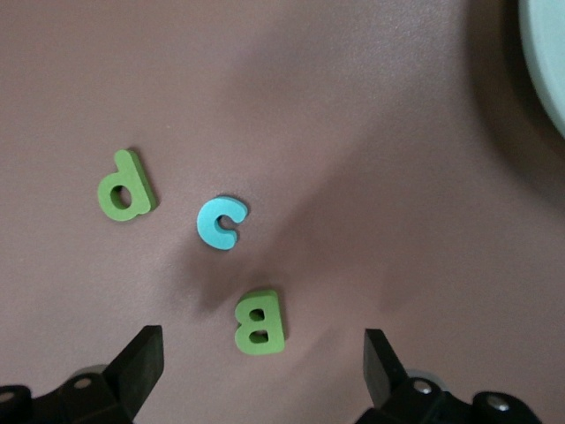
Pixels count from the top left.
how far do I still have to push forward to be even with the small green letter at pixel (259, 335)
roughly 0.015 metres
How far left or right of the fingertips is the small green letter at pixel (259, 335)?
0.003 metres left
